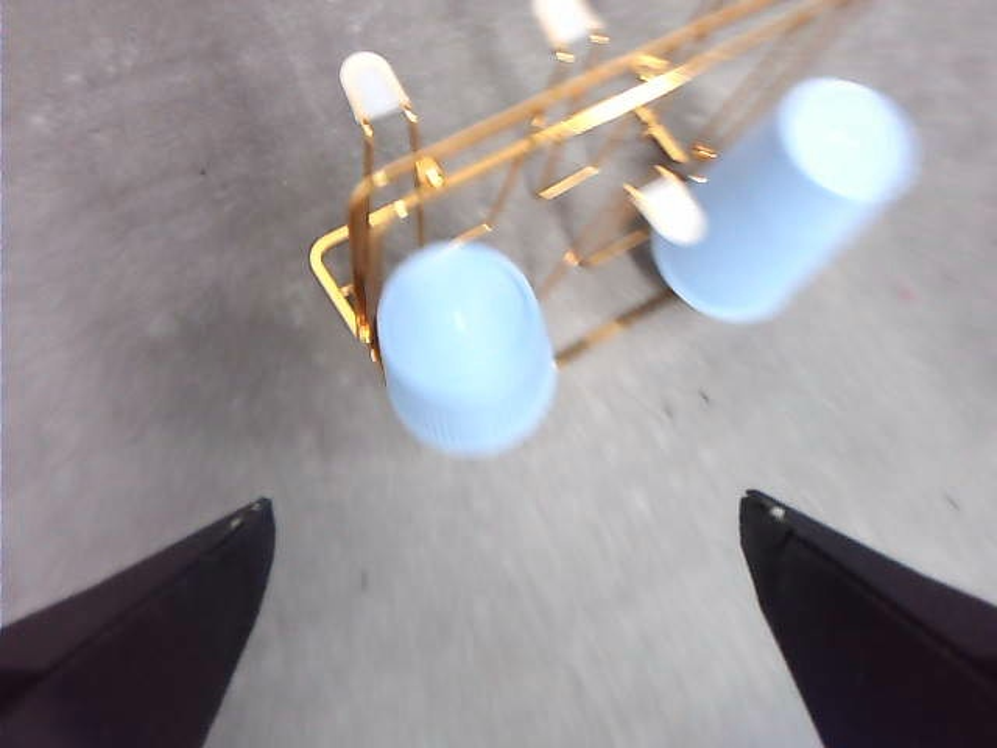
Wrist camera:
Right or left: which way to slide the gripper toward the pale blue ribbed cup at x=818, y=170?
Right.
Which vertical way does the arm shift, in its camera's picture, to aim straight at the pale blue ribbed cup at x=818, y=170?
Up.
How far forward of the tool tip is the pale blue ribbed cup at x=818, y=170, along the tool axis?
0.183 m.
